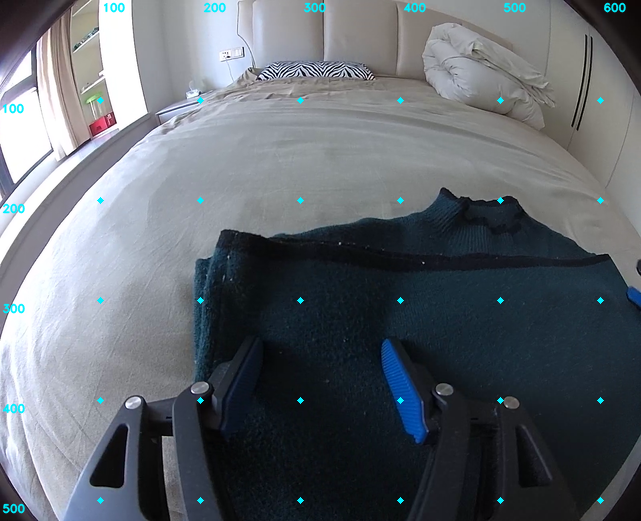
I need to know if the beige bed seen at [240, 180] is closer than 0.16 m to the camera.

nope

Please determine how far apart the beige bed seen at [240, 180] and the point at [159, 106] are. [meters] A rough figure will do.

roughly 2.06 m

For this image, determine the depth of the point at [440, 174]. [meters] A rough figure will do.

roughly 0.26 m

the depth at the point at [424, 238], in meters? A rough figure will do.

roughly 0.17 m

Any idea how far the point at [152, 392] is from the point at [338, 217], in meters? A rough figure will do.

roughly 0.18 m

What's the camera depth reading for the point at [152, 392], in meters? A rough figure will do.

roughly 0.10 m

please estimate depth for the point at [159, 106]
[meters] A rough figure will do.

roughly 1.30 m

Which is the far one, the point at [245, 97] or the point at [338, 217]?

the point at [245, 97]

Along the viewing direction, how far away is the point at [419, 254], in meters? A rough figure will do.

roughly 0.15 m

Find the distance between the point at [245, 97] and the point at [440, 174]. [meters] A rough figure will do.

roughly 0.67 m

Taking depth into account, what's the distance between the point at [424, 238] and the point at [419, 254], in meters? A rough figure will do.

roughly 0.02 m

